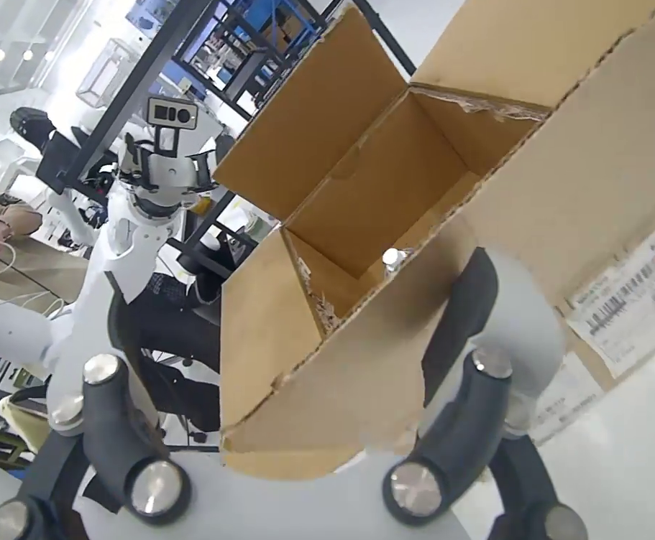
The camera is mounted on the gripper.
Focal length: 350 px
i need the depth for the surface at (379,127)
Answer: Close to 16.2 inches.
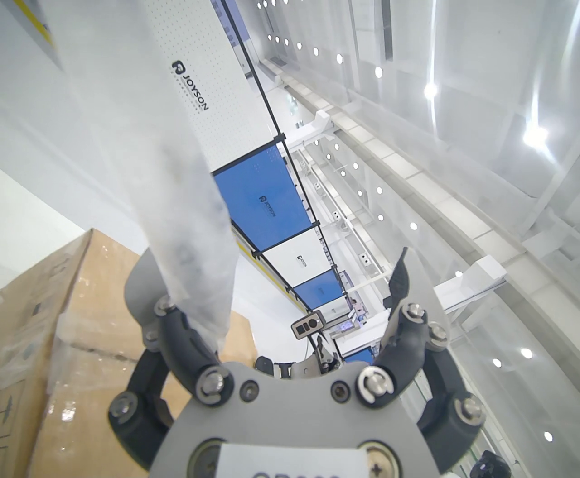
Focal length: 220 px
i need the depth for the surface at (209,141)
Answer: Close to 81.9 inches.
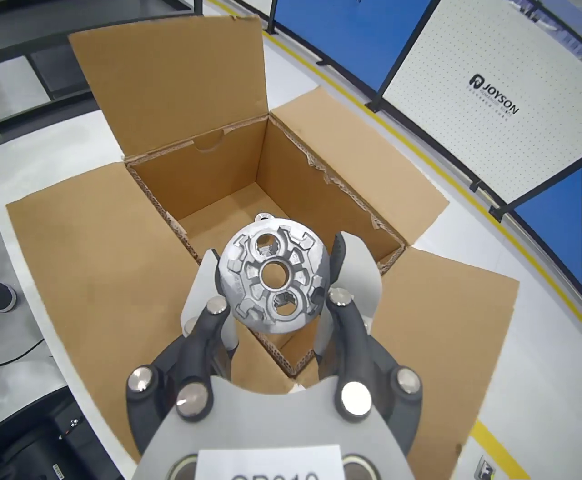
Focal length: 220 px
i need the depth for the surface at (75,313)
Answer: Close to 6.6 inches.
